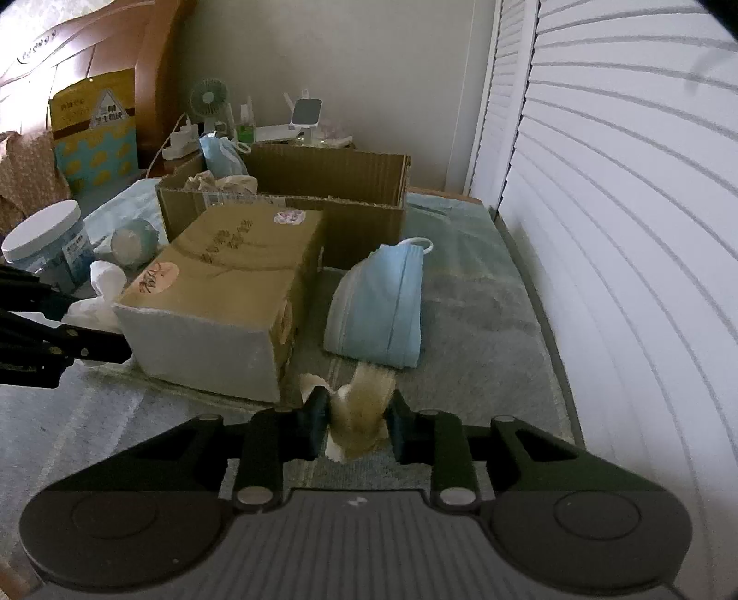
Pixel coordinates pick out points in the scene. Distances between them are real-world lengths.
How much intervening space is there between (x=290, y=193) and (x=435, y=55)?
27.04 inches

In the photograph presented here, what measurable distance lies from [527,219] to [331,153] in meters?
0.226

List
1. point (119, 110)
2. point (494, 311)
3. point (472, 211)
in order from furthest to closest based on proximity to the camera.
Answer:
point (119, 110), point (472, 211), point (494, 311)

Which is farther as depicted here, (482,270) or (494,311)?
(482,270)

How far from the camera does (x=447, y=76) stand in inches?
28.35

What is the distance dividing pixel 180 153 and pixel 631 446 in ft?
3.254

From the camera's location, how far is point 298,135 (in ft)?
2.584

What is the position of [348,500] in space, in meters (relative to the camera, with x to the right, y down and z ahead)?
(-0.001, 0.033, 0.056)

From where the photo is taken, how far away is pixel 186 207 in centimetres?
26.3

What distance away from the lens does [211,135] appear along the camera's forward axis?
0.301 metres

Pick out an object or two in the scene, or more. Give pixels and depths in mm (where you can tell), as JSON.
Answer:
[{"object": "blue mask", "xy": [383, 305], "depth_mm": 206}, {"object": "beige cloth", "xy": [365, 406]}, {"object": "louvred door", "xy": [623, 231], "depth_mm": 165}, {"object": "closed tan box", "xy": [222, 296], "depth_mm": 159}, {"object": "grey mat", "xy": [485, 323], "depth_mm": 234}]

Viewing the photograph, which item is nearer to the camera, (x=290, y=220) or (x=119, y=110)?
(x=290, y=220)

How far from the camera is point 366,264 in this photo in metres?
0.228

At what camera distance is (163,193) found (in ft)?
0.840

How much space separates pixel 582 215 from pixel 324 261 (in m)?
0.216

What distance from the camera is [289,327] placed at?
0.180 meters

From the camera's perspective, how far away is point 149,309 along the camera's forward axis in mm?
149

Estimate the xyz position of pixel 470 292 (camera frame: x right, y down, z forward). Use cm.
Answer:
(8.9, -2.0, 26.0)
